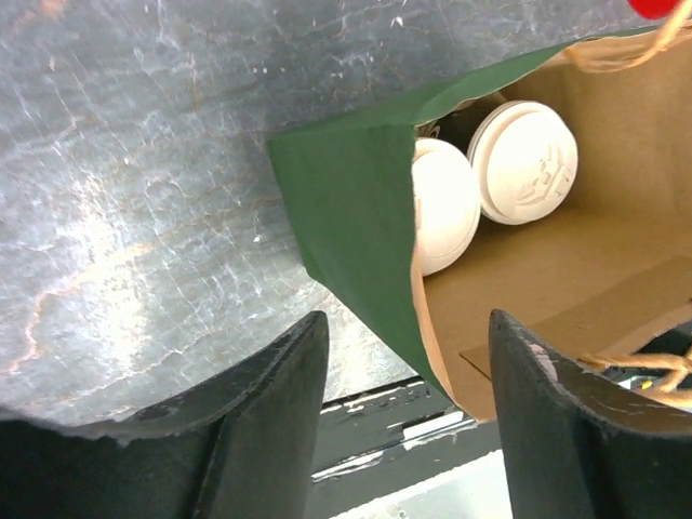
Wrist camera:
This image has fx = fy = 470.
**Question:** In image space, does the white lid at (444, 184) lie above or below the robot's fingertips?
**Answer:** above

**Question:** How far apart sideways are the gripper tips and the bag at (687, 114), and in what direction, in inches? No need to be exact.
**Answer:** 6 in right

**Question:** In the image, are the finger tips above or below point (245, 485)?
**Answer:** above

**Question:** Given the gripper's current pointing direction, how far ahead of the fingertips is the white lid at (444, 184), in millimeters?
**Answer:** approximately 140 mm

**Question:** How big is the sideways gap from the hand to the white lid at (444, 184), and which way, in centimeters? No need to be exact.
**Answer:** 2 cm right

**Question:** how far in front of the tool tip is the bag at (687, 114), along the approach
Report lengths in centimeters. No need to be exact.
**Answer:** approximately 16 cm

